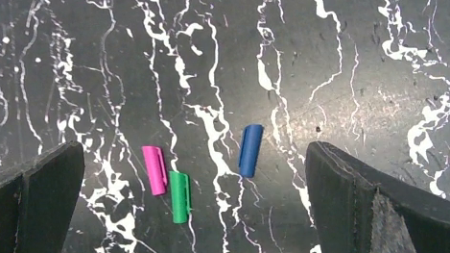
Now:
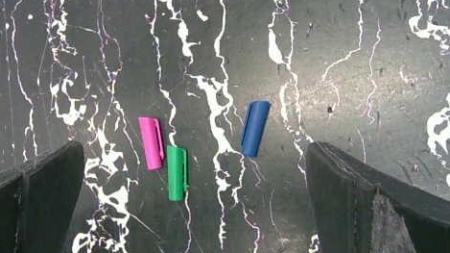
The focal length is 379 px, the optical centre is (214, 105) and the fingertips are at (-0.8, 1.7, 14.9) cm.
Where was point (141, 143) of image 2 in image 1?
[145, 171]
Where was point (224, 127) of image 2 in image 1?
[222, 151]
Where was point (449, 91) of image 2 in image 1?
[424, 106]
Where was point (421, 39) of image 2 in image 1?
[395, 61]
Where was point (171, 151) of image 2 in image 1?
[173, 176]
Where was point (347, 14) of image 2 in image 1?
[327, 42]
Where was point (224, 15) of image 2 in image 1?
[216, 49]
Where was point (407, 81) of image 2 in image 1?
[385, 98]
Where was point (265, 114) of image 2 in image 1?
[259, 137]
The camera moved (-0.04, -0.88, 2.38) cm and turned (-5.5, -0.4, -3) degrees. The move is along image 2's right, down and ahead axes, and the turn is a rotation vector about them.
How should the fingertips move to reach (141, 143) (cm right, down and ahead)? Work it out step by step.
In image 1: (145, 171)
Lens distortion: small
Corrected for the turn = (145, 171) rotated by (5.5, 0.4, 3) degrees = (146, 130)
Parallax in y = 130 − 143 = -13 px
Pixels from centre = 130 − 105 = 25 px
Depth = (focal length × move down − pixels from centre × move ahead) ÷ parallax = (379 × (-0.88) − 25 × 2.38) ÷ (-13) = (-333.52 − 59.5) ÷ (-13) = -393.02 ÷ (-13) = 30.2 cm
Right of the camera = (x − centre x) × depth ÷ focal length = (141 − 214) × 30.2 ÷ 379 = -5.8 cm
Down from the camera = (y − centre y) × depth ÷ focal length = (143 − 105) × 30.2 ÷ 379 = 3.0 cm
From the fingertips = (right, down, depth) − fingertips = (-5.8, 3.0, 30.2) − (-0.8, 1.7, 14.9) = (-5.0, 1.3, 15.3) cm
Between the fingers? no
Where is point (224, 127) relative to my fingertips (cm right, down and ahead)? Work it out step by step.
In image 1: (222, 151)
Lens distortion: small
Corrected for the turn = (222, 151) rotated by (5.5, 0.4, 3) degrees = (223, 115)
Parallax in y = 115 − 127 = -12 px
Pixels from centre = 115 − 105 = 10 px
Depth = (focal length × move down − pixels from centre × move ahead) ÷ parallax = (379 × (-0.88) − 10 × 2.38) ÷ (-12) = (-333.52 − 23.8) ÷ (-12) = -357.32 ÷ (-12) = 29.8 cm
Right of the camera = (x − centre x) × depth ÷ focal length = (224 − 214) × 29.8 ÷ 379 = 0.8 cm
Down from the camera = (y − centre y) × depth ÷ focal length = (127 − 105) × 29.8 ÷ 379 = 1.7 cm
From the fingertips = (right, down, depth) − fingertips = (0.8, 1.7, 29.8) − (-0.8, 1.7, 14.9) = (1.6, 0.0, 14.9) cm
Between the fingers? no
